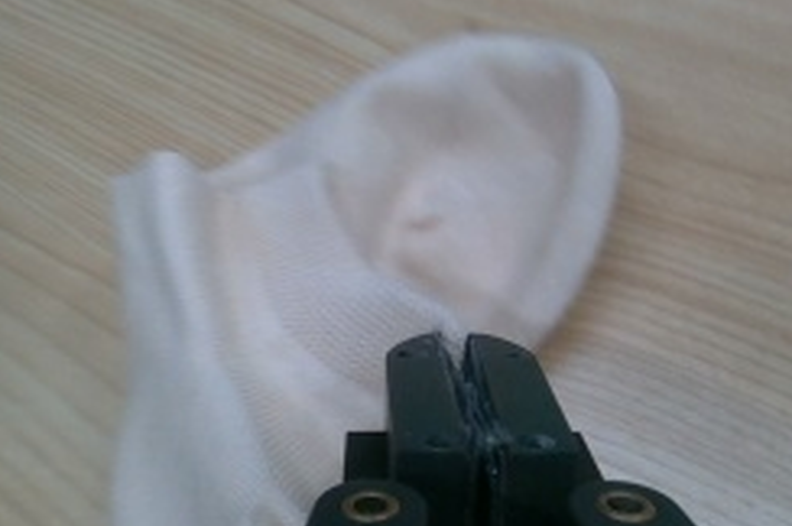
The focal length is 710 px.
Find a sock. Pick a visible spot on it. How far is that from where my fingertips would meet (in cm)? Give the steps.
Where the fingertips would meet: pixel (453, 397), depth ~ 11.2 cm
Sock: pixel (407, 222), depth ~ 13.0 cm
Forward = object depth - fingertip depth = 13.0 - 11.2 = 1.8 cm
Right of the fingertips ~ -0.7 cm
Down from the fingertips ~ -3.1 cm
Straight-line distance = sqrt(forward**2 + right**2 + down**2) = sqrt(1.8**2 + (-0.7)**2 + (-3.1)**2) = 3.7 cm
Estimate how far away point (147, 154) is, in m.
0.17
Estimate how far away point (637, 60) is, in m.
0.15
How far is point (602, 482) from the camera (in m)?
0.07
